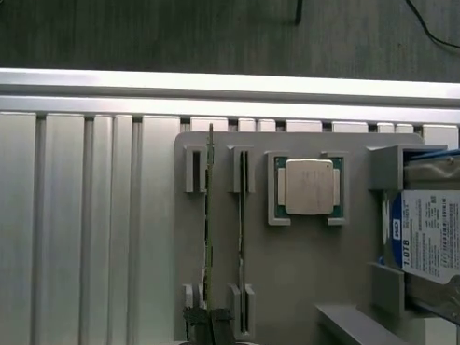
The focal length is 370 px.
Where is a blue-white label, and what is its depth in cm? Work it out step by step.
Pixel: (439, 227)
Edges: (439, 191), (439, 282)
Size in the image = 282 - 191 = 91 px
Real size ≈ 5.8 cm
Distance from the camera = focal length × real size / size in the image = 370 × 5.8 / 91 = 23.6 cm
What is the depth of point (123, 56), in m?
1.151
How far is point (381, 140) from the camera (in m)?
0.304
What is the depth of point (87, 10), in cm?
115.2
